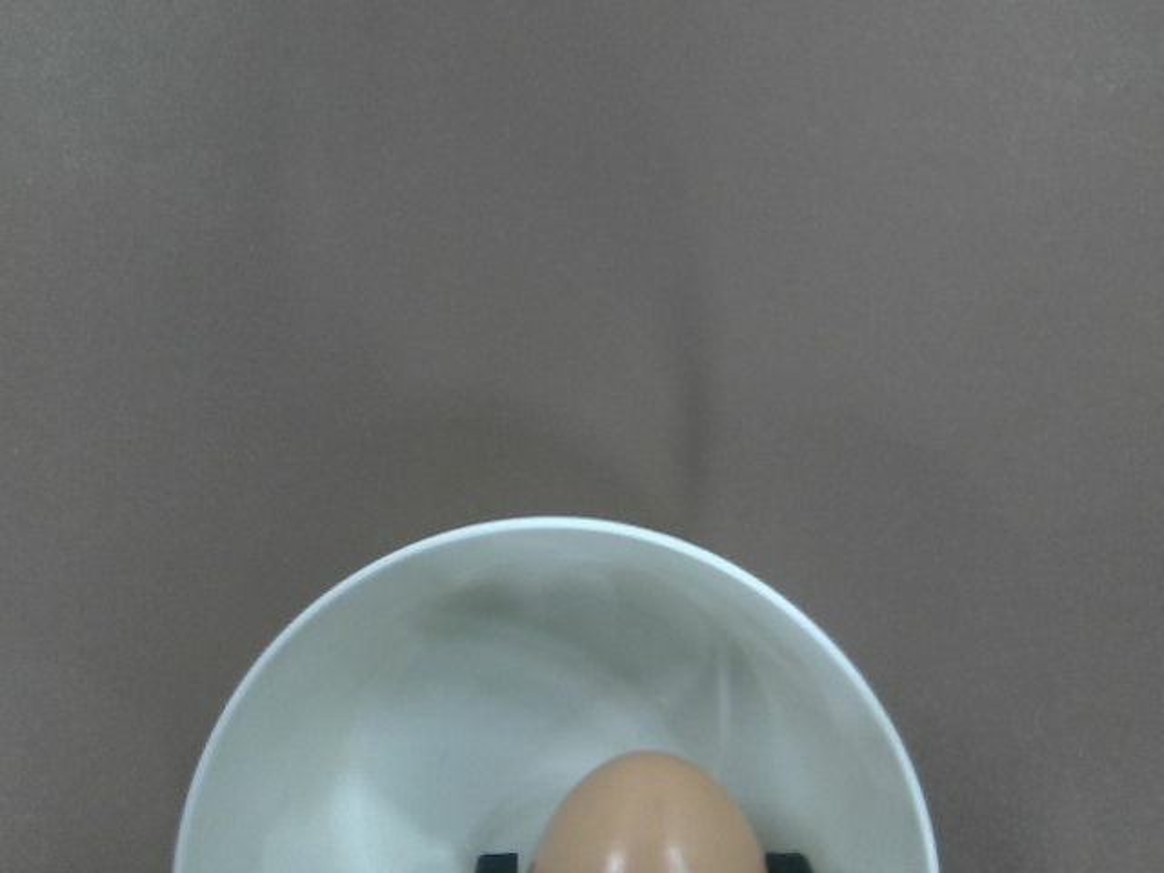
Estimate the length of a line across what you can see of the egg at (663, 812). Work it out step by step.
Real size ≈ 3.3 cm
Edges: (555, 812), (742, 812)
Size in the image = 742 − 555 = 187 px
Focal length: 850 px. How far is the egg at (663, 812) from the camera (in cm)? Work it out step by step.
Depth = focal length × real size ÷ size in the image = 850 × 3.3 ÷ 187 = 15.0 cm
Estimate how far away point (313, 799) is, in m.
0.163
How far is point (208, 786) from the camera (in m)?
0.135
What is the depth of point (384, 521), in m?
0.181
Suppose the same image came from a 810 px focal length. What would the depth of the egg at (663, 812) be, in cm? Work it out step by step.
Depth = focal length × real size ÷ size in the image = 810 × 3.3 ÷ 187 = 14.3 cm
